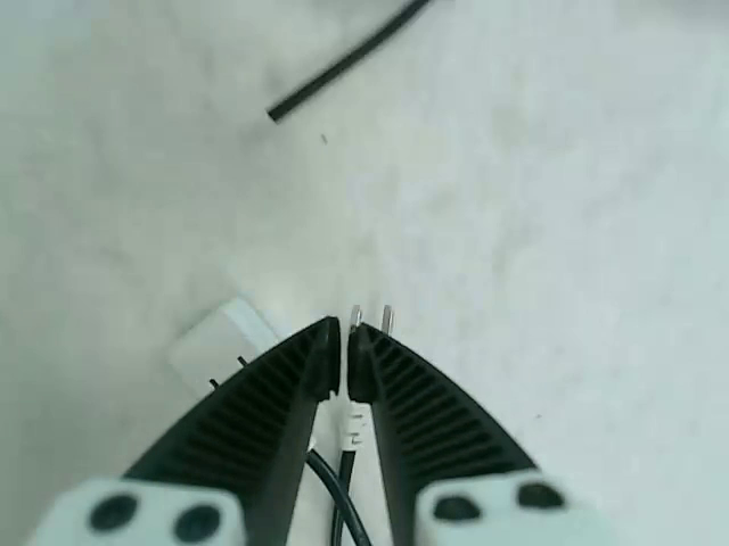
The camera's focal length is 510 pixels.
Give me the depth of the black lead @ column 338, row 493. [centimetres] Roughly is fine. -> 19 centimetres.
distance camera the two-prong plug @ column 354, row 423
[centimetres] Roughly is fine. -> 19 centimetres.
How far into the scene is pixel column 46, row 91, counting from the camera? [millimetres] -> 172 millimetres.
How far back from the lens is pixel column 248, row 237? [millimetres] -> 179 millimetres.
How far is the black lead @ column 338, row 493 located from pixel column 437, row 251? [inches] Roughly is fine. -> 4 inches.
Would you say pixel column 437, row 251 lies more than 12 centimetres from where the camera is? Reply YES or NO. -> YES.
